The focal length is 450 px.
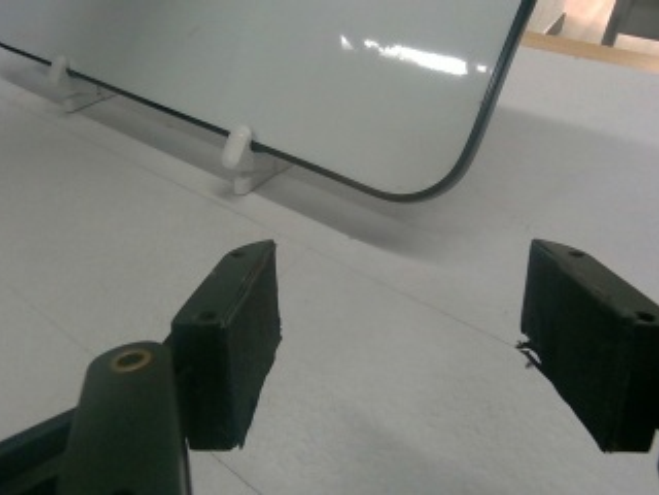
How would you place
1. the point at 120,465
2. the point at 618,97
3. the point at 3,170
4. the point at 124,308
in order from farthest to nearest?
the point at 618,97 > the point at 3,170 > the point at 124,308 > the point at 120,465

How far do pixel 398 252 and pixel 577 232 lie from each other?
0.091 meters

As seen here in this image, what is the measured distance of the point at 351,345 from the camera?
0.176 meters

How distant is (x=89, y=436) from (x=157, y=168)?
0.777 feet

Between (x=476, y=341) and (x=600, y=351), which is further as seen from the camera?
(x=476, y=341)

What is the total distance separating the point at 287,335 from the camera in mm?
181

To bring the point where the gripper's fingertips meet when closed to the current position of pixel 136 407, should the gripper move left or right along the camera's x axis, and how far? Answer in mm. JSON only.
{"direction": "left", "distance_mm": 42}

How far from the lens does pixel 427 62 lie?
0.188m

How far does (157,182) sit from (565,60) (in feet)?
1.068

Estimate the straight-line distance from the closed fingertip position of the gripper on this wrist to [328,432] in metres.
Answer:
0.071

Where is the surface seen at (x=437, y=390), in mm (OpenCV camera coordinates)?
(39, 52, 160)

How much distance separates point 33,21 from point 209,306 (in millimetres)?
360

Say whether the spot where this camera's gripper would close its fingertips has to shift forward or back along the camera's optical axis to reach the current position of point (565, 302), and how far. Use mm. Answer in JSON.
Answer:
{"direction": "back", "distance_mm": 31}

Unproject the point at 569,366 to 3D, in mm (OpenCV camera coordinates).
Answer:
(44, 22, 79)

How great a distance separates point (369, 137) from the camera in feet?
0.654

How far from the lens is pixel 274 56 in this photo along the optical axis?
0.742 feet

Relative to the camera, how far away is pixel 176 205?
0.801 feet

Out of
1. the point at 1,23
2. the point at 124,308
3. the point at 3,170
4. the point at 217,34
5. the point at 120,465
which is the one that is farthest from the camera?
the point at 1,23

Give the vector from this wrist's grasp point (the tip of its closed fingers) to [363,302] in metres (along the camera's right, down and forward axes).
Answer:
(-0.002, 0.017, 0.079)

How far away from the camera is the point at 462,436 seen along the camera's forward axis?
0.483ft

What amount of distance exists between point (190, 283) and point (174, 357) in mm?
138

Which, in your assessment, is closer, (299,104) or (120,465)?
(120,465)

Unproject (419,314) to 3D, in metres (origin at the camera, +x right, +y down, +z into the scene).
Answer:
(0.037, 0.028, 0.184)

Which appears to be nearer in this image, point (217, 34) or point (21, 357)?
point (21, 357)

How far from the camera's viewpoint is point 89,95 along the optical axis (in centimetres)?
32.8

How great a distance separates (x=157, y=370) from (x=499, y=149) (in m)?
0.251

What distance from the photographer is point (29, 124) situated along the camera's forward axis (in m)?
0.315
